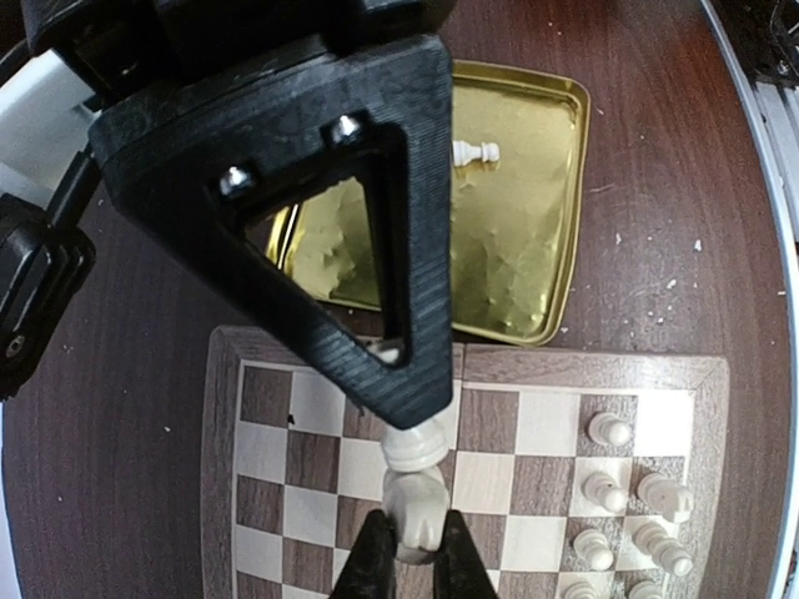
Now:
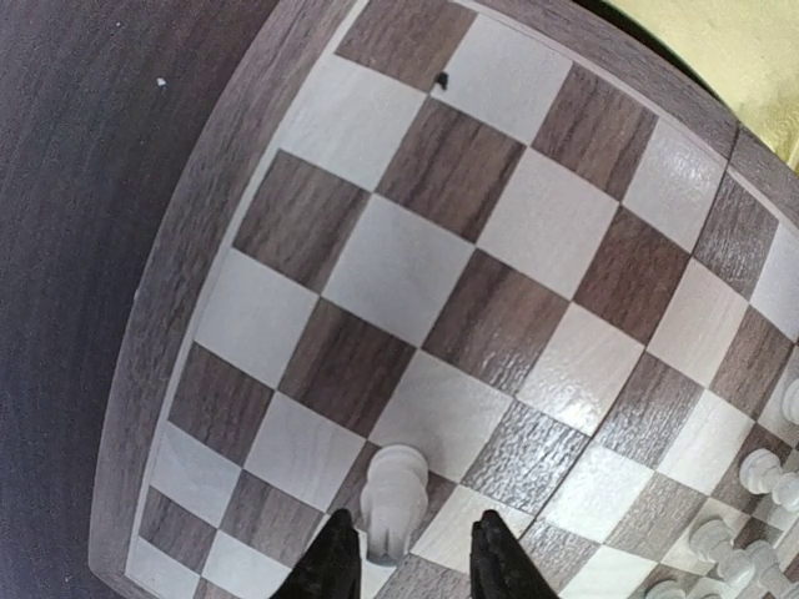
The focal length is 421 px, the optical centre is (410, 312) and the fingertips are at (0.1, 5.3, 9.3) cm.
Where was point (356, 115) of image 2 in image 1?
[262, 449]
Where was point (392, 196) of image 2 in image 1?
[293, 483]
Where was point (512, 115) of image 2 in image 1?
[328, 424]
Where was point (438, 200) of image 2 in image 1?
[312, 478]
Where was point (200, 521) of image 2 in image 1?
out of view
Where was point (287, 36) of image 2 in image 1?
[216, 415]
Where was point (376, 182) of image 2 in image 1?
[283, 479]
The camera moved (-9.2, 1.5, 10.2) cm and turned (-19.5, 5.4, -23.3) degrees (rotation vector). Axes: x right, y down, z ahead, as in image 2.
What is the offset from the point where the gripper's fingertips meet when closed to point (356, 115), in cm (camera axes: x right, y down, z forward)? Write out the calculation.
Match in image 1: (262, 449)
Lens distortion: too large to triangulate
Estimated depth: about 10.3 cm
Right of the camera: about -1.4 cm
Down from the camera: about -5.2 cm
From the fingertips = (right, down, depth) - fingertips = (-1.4, -5.2, 10.3) - (0.1, 5.3, 9.3) = (-1.5, -10.5, 1.0) cm
If I closed now, would that point be between the fingertips? no
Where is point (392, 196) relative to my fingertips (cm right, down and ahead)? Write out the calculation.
Match in image 1: (293, 483)
Lens distortion: too large to triangulate
Estimated depth: about 10.6 cm
Right of the camera = (x - centre x) * depth / focal length = (392 - 410) * 10.6 / 421 = -0.5 cm
Down from the camera = (y - centre y) * depth / focal length = (196 - 312) * 10.6 / 421 = -2.9 cm
From the fingertips = (right, down, depth) - fingertips = (-0.5, -2.9, 10.6) - (0.1, 5.3, 9.3) = (-0.6, -8.2, 1.3) cm
If I closed now, would that point be between the fingertips? no
